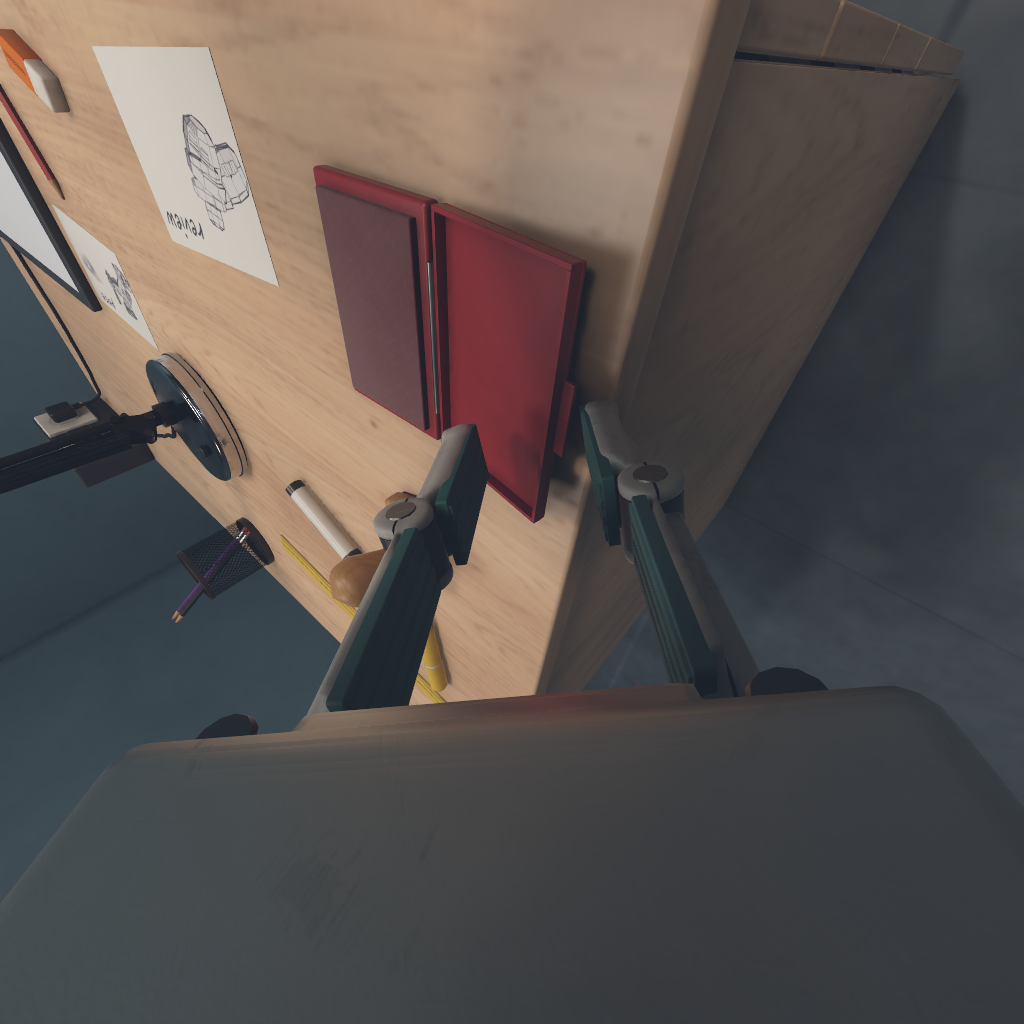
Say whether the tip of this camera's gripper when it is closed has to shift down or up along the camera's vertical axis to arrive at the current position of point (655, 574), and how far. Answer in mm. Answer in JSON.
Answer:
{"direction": "down", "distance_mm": 30}

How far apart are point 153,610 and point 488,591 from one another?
2.63 metres

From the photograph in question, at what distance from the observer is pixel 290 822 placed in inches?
1.88

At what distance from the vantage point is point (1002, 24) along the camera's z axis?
50.9cm

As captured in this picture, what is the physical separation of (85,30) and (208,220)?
4.64 inches

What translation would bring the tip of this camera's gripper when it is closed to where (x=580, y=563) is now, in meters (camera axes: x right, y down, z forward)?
(0.031, 0.046, 0.093)

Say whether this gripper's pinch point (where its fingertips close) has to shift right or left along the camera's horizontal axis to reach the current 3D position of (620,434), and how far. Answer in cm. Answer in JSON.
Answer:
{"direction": "right", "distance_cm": 2.7}

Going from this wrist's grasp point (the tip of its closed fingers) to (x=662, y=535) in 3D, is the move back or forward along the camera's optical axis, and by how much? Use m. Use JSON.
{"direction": "back", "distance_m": 0.068}

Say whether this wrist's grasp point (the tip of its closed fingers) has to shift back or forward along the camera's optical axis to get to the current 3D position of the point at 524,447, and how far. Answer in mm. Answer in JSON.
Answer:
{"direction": "forward", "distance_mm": 32}

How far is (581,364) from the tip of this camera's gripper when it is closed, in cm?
4.2

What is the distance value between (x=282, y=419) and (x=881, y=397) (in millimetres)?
859

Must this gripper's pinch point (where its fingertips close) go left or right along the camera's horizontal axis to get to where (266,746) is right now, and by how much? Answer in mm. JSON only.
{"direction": "left", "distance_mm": 36}

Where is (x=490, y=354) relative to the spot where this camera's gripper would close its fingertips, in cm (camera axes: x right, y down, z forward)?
(-1.6, -4.7, 2.2)

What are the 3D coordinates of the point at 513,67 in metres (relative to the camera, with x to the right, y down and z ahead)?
(0.000, -0.130, 0.139)

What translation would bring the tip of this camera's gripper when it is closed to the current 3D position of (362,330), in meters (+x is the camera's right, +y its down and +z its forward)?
(-0.082, -0.073, 0.066)

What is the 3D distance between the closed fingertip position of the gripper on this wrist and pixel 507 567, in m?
0.13

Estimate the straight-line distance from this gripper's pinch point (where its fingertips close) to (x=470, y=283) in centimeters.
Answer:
7.6

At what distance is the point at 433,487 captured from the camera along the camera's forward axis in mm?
143

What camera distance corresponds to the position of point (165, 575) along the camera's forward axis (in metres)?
2.42

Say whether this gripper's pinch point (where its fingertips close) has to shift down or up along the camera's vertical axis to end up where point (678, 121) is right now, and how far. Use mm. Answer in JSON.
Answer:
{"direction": "up", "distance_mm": 81}
